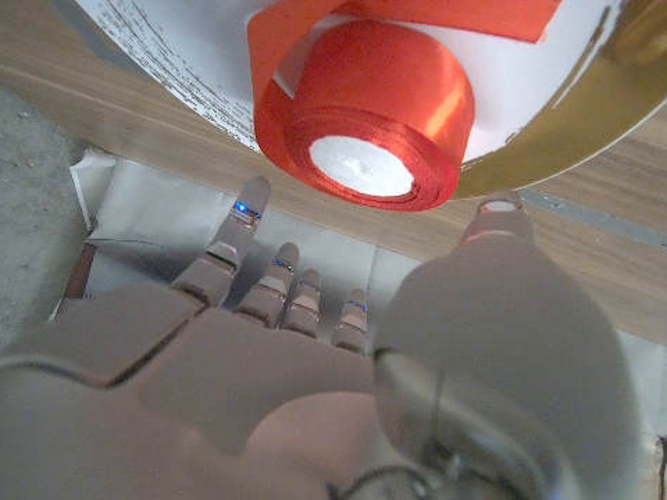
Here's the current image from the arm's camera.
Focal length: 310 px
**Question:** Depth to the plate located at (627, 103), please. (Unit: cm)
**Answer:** It's roughly 11.0 centimetres from the lens.

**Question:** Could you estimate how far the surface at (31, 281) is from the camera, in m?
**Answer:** Somewhere near 0.478 metres.

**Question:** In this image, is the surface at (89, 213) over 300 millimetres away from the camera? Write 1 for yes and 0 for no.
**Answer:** 1

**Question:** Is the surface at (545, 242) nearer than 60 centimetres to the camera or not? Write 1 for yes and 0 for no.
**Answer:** 1

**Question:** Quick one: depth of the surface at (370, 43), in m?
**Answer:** 0.120 metres from the camera.

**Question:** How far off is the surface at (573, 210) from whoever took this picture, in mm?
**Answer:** Depth: 208 millimetres.

